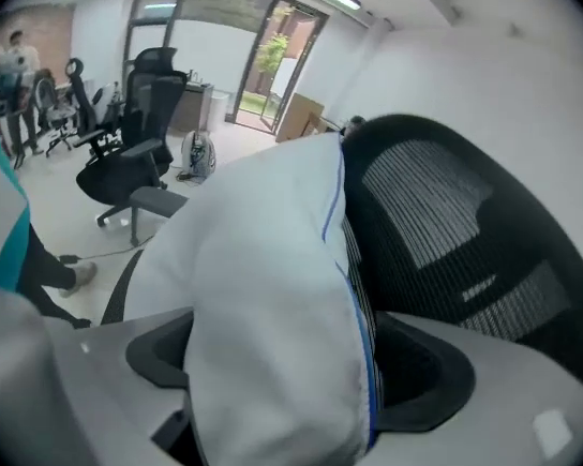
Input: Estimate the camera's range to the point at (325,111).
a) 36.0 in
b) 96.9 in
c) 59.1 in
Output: b)
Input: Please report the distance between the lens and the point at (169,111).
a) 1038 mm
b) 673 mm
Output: b)
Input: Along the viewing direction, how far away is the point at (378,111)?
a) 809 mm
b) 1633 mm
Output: b)
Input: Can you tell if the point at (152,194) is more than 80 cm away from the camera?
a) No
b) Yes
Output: a)
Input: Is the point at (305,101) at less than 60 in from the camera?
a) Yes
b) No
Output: b)
